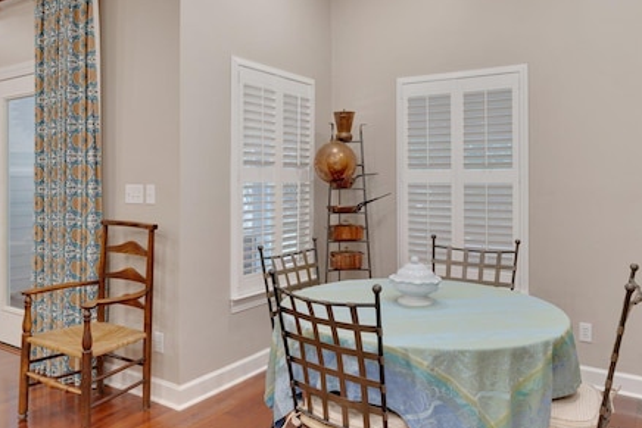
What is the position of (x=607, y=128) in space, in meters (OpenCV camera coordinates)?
(1.86, -0.56, 3.44)

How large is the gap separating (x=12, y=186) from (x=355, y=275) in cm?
288

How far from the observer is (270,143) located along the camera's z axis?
12.8 ft

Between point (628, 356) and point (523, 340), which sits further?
point (628, 356)

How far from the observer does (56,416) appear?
10.2 ft

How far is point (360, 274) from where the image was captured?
452 cm

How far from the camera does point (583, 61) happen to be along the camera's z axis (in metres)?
3.49

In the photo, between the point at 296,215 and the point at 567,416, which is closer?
the point at 567,416

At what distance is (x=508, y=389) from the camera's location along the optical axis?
1.95m

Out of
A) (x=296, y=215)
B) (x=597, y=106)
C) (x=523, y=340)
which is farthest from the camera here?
(x=296, y=215)

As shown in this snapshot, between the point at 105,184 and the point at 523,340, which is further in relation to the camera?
the point at 105,184

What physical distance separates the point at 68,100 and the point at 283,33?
5.28 feet

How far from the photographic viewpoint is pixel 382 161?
4.30 metres

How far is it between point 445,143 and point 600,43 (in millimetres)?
1194

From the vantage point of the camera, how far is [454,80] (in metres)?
3.93

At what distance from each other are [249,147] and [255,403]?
168 cm

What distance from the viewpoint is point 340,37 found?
14.7 feet

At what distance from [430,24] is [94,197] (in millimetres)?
2746

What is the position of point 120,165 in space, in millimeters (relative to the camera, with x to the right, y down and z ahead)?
(-1319, -322, 3459)

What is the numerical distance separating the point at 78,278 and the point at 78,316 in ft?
0.83

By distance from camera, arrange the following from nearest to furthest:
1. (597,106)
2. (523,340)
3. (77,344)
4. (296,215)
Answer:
(523,340), (77,344), (597,106), (296,215)

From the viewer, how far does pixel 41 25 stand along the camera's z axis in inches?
142

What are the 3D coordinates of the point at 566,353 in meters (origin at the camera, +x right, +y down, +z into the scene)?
(1.01, 0.57, 2.23)
